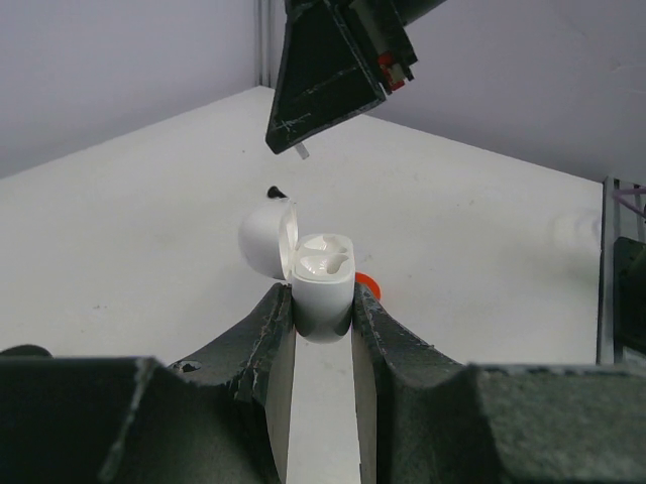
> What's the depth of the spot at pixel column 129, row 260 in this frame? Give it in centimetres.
~41.1 cm
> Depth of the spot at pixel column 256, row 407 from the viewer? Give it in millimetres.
~68 mm
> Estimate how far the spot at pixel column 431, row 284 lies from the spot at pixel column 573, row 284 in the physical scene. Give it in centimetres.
~16.7 cm
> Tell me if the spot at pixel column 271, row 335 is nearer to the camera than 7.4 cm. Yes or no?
no
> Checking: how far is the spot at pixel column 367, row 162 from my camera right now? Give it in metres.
~0.631 m
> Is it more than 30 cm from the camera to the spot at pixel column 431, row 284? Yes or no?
yes
